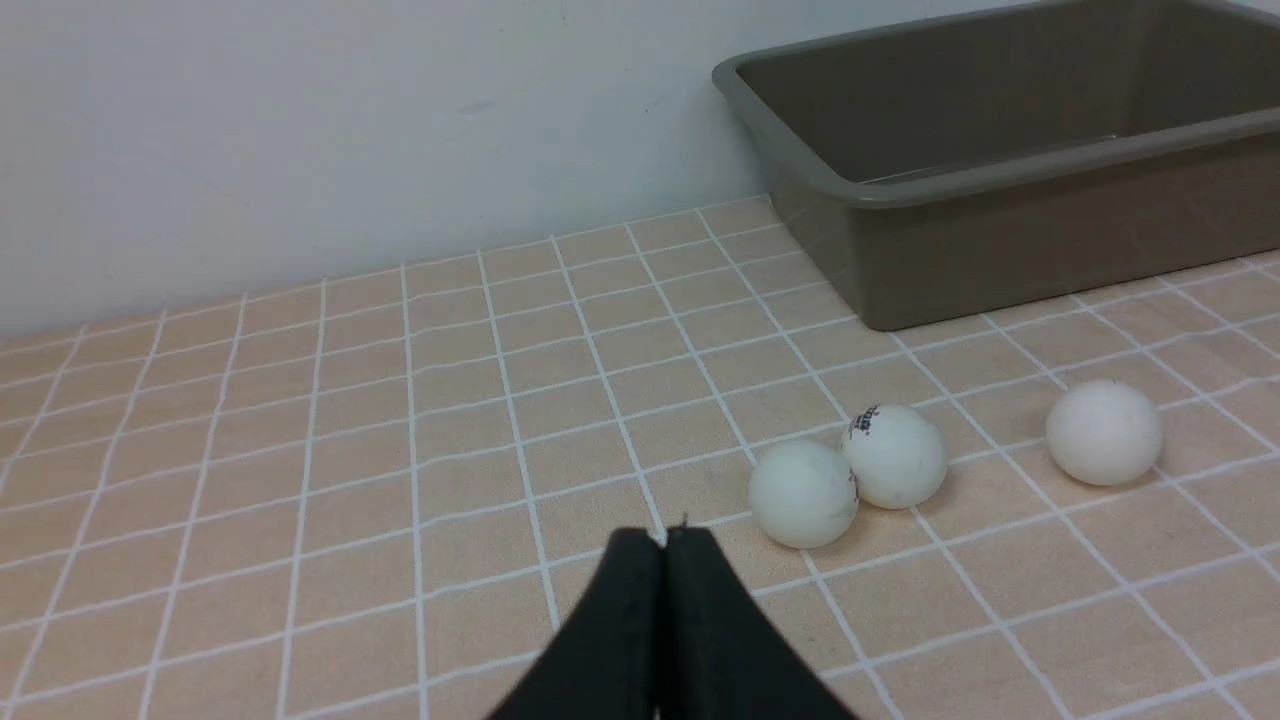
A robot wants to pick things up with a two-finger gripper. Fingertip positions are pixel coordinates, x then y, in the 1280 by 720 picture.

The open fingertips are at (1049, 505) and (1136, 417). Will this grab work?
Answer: Yes

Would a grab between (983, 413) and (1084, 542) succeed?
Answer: No

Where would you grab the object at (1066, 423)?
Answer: [[1021, 422], [1190, 489]]

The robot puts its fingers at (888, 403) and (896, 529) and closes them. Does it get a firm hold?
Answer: No

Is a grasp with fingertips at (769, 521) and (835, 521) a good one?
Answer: No

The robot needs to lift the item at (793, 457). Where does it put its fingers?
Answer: [[733, 523], [873, 519]]

